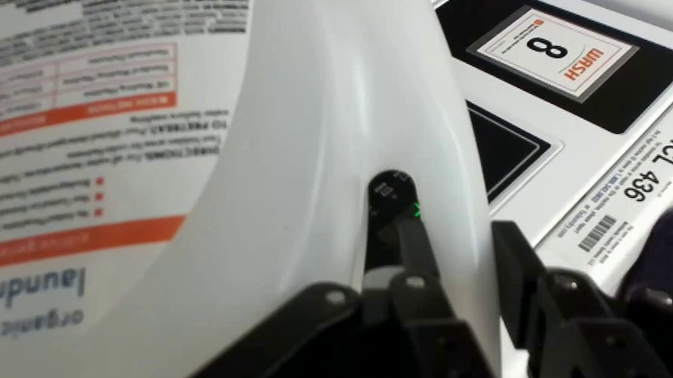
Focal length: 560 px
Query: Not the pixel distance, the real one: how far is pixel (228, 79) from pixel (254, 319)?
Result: Looks like 7.0 centimetres.
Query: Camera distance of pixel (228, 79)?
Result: Somewhere near 16.5 centimetres.
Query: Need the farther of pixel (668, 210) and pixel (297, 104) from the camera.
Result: Pixel (668, 210), by depth.
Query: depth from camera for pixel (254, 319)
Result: I'd estimate 14.4 centimetres.
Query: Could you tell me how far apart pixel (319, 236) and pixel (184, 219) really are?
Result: About 3.7 centimetres.
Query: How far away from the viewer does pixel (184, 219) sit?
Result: 15.1 centimetres or so.
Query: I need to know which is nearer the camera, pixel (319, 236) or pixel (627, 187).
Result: Looks like pixel (319, 236).
